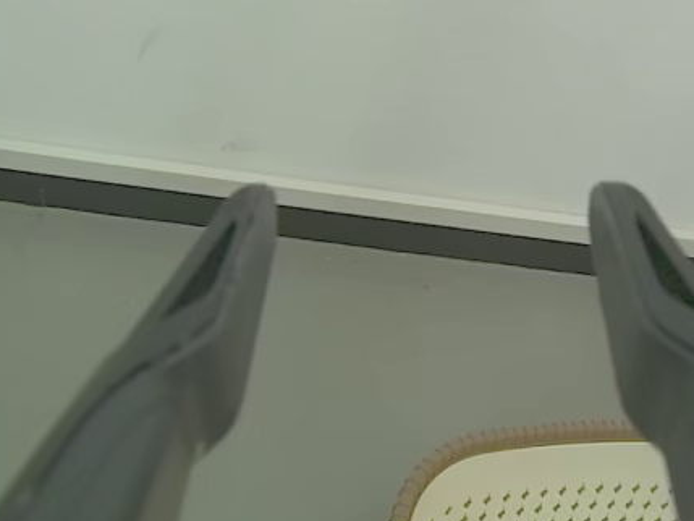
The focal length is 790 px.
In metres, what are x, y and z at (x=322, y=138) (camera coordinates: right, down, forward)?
(-0.022, -0.111, 0.710)

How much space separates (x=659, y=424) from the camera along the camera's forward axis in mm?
87

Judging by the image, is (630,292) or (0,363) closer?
(630,292)

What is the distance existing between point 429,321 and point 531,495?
0.798ft

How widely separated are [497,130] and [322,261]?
0.21 meters

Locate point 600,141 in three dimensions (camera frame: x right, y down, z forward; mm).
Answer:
(230, -108, 693)

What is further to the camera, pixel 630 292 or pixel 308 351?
pixel 308 351

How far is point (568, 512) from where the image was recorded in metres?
0.52

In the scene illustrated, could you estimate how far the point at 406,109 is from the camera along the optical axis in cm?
68.7

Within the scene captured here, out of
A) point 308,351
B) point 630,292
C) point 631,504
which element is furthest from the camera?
point 308,351

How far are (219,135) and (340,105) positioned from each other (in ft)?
0.37

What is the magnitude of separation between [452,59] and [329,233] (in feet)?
0.71

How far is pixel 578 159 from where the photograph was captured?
707 mm

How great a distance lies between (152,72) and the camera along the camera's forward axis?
2.228 ft

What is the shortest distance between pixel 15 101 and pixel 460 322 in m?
0.44

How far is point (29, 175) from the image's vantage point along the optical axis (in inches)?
29.38

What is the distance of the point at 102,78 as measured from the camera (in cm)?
68.6

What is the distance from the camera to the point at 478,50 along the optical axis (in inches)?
25.44

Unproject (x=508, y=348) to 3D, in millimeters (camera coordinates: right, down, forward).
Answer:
(146, 79, 711)

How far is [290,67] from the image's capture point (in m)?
0.67

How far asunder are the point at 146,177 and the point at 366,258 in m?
0.22

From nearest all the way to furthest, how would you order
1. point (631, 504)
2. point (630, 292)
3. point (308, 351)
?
point (630, 292) → point (631, 504) → point (308, 351)
